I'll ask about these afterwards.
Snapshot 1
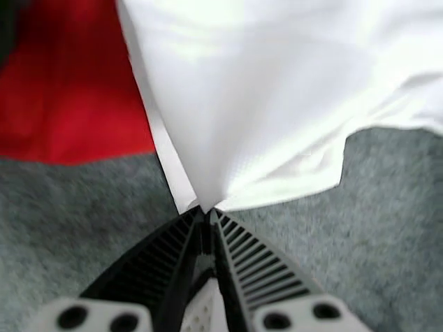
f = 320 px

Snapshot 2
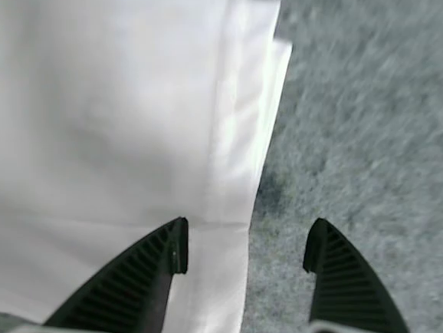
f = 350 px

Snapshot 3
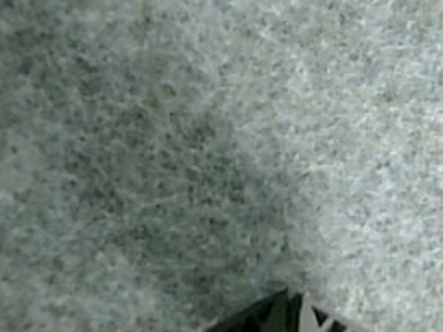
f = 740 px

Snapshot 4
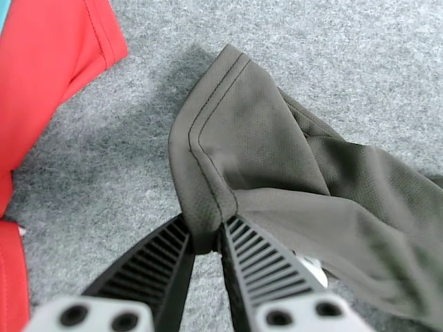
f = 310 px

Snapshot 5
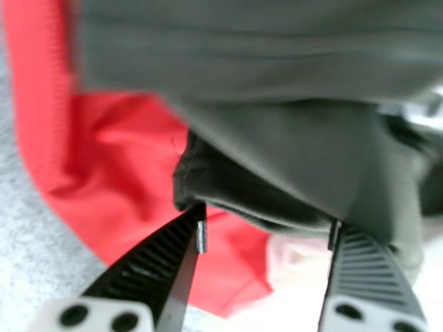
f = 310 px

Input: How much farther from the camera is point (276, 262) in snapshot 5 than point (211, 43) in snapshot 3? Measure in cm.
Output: 5.1
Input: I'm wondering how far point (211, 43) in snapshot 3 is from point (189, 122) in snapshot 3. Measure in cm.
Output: 1.4
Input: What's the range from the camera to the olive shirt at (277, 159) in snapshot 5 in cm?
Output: 11.8
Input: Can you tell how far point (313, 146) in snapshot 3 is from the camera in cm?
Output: 13.2
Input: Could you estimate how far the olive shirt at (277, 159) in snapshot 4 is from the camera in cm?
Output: 18.7
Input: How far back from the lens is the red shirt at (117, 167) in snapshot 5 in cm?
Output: 15.9
